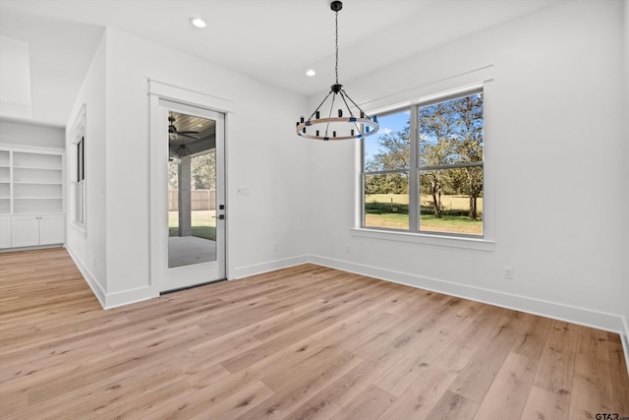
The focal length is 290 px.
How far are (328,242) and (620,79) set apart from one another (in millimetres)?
3854

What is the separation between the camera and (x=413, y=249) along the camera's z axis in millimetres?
3936

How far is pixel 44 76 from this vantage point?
174 inches

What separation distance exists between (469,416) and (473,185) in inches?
108

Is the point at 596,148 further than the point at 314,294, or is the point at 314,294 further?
the point at 314,294

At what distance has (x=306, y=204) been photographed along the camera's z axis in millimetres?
5316

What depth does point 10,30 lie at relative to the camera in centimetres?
318

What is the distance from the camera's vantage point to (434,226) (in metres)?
3.93

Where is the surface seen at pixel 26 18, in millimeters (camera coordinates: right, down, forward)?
(-2930, -1947, 2988)

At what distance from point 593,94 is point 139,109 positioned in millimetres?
4600

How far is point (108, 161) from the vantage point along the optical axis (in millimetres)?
3197

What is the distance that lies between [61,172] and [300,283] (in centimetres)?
726

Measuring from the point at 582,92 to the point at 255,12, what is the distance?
321cm

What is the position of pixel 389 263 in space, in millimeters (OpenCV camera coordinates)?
(1071, 756, 4191)

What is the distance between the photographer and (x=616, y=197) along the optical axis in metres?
2.56

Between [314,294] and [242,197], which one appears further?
[242,197]

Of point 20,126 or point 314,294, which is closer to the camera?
point 314,294

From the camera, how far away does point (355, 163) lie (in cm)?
465

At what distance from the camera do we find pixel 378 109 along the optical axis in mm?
4309

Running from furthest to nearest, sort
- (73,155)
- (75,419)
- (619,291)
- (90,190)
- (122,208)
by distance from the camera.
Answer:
(73,155)
(90,190)
(122,208)
(619,291)
(75,419)

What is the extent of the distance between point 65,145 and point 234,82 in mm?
5996

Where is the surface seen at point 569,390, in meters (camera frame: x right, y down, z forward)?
(1.56, 1.10, 1.79)

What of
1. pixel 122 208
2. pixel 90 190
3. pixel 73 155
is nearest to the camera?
pixel 122 208
